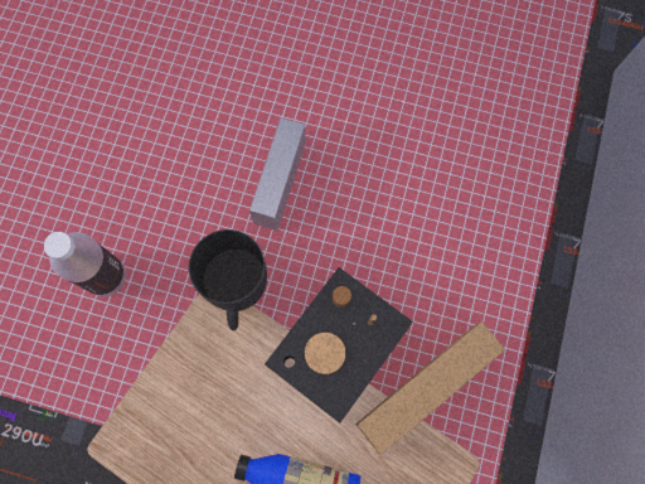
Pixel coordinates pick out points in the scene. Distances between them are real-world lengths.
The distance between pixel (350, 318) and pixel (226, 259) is 19.5 cm.
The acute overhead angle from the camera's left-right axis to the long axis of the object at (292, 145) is 74°.
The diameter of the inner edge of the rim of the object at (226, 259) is 9.1 cm.
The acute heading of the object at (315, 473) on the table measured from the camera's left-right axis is 14°.
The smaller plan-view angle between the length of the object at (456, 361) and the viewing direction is 49°.
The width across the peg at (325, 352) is 5.2 cm.
